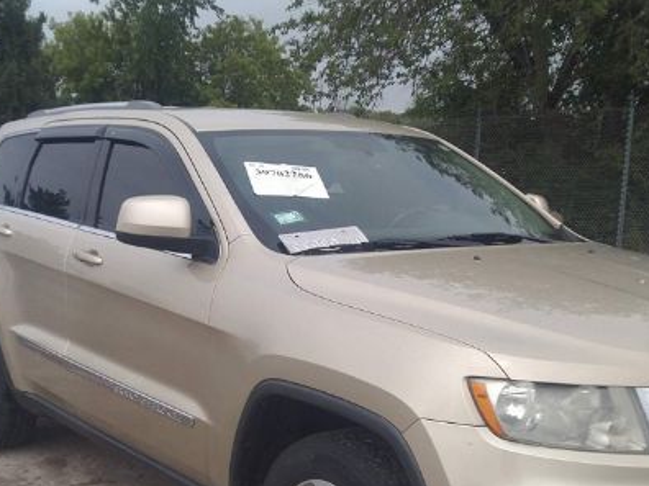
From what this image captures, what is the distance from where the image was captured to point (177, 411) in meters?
3.46

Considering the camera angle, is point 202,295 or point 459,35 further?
point 459,35

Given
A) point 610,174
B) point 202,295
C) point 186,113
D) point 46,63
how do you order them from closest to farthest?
point 202,295, point 186,113, point 610,174, point 46,63

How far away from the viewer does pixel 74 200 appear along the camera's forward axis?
4.45 meters

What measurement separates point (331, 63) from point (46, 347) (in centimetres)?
1267

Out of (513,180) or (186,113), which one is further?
(513,180)

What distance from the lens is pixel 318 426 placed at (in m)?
3.11

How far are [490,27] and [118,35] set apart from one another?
12.8m

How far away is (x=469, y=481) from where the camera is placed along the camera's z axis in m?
2.40

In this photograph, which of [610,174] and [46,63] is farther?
[46,63]

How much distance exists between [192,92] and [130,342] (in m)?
23.0

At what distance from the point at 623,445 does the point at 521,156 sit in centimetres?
1274

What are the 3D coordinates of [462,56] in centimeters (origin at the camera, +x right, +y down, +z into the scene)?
(214, -289, 1559)

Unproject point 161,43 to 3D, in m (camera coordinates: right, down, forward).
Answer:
(-4.09, -4.98, 24.66)

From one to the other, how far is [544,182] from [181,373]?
38.8ft

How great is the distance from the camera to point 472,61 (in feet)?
51.3

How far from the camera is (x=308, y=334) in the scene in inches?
114

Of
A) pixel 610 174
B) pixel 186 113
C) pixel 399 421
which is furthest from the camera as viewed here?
pixel 610 174

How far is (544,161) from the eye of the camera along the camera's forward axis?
47.9 feet

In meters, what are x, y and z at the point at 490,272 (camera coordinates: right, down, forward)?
(0.54, 0.10, 3.22)

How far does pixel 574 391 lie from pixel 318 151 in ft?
6.10

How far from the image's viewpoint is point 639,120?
13476mm

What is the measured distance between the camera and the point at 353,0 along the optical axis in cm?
1562
